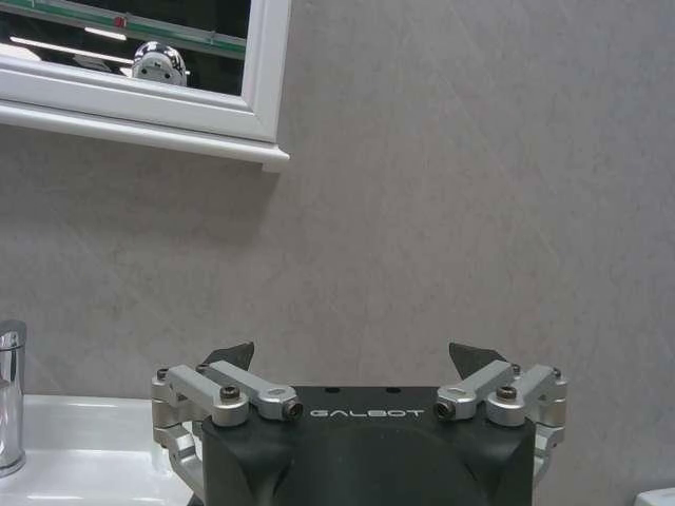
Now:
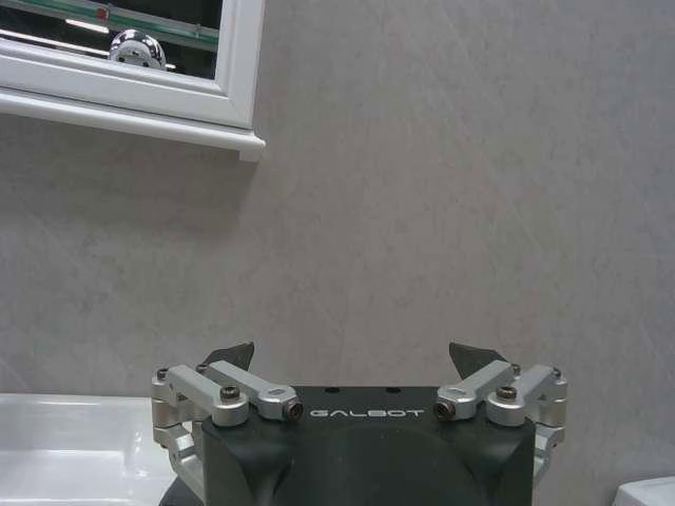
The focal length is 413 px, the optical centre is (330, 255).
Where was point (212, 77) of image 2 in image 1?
[238, 93]
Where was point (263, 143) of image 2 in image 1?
[286, 156]
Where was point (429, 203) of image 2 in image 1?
[447, 212]
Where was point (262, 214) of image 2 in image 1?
[283, 223]
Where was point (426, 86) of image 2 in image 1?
[444, 98]
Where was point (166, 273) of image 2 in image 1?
[191, 280]
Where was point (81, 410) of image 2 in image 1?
[111, 412]
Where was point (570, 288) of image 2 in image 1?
[586, 295]
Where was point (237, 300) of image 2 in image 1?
[259, 307]
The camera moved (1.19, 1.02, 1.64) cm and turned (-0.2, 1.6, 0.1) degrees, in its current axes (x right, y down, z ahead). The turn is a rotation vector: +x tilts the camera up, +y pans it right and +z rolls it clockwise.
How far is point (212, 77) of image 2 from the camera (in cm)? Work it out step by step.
Same point in image 1: (238, 93)
Lens distortion: small
Corrected for the turn = (238, 93) rotated by (0.2, -1.6, -0.1) degrees = (225, 90)
Disparity in x = 225 - 212 = 13 px
Pixels from centre = 225 - 330 = -105 px
Depth = (focal length * move right - pixels from centre * move ahead) / disparity = (413 * 1.19 - (-105) * 1.64) / 13 = (491.47 - (-172.2)) / 13 = 663.67 / 13 = 51.1 cm
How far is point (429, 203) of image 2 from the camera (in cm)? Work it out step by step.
Same point in image 1: (447, 212)
Lens distortion: small
Corrected for the turn = (447, 212) rotated by (0.2, -1.6, -0.1) degrees = (435, 211)
Disparity in y = 211 - 203 = 8 px, too small to triangulate
Depth by eye ~ 67.3 cm
